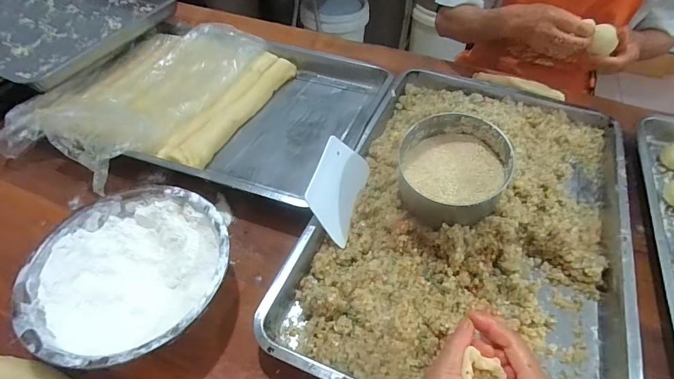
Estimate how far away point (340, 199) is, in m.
0.546
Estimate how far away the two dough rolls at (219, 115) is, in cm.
71.2
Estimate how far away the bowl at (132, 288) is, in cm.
46.4
